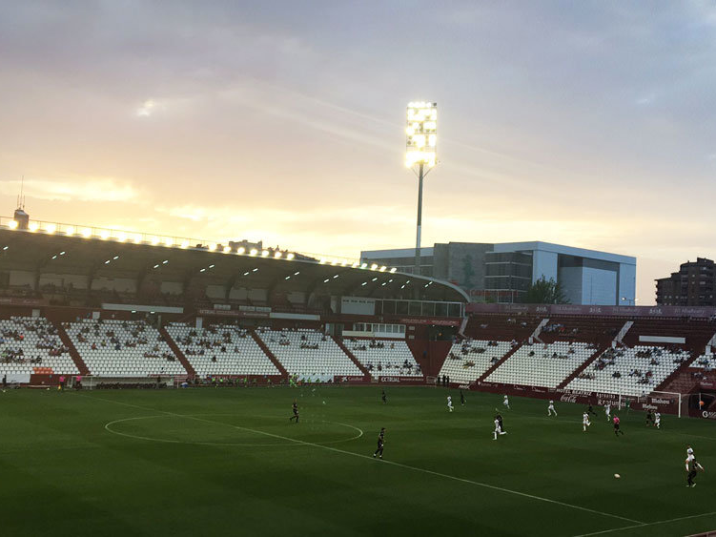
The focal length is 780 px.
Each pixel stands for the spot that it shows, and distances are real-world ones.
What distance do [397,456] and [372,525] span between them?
12684 millimetres

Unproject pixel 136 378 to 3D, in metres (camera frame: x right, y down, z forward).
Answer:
(-19.66, 9.75, 69.36)

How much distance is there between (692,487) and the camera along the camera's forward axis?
30920 mm

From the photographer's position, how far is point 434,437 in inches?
1701

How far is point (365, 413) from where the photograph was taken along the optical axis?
54811mm

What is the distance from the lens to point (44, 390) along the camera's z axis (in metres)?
62.2

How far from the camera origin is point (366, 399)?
218 ft

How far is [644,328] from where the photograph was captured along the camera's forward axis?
78.9m

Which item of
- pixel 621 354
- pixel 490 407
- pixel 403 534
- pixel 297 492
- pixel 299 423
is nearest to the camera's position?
pixel 403 534

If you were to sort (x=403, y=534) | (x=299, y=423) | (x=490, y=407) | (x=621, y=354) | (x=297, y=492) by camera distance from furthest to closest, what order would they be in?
(x=621, y=354), (x=490, y=407), (x=299, y=423), (x=297, y=492), (x=403, y=534)

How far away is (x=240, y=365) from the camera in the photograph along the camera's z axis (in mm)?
78161

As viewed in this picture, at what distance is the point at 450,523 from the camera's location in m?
24.1

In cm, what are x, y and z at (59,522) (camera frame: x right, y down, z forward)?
(-855, 727, 2241)

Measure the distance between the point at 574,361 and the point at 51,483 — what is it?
199 ft

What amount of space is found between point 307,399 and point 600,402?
26298mm

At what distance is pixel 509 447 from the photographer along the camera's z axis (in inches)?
1590

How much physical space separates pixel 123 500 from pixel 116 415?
23435 millimetres

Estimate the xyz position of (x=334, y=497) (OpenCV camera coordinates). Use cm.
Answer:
(-83, 800, 2714)

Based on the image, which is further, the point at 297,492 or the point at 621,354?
the point at 621,354

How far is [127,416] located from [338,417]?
13464mm

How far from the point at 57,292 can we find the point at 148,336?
951 cm

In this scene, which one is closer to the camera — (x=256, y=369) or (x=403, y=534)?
(x=403, y=534)

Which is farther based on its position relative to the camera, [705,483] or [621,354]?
[621,354]
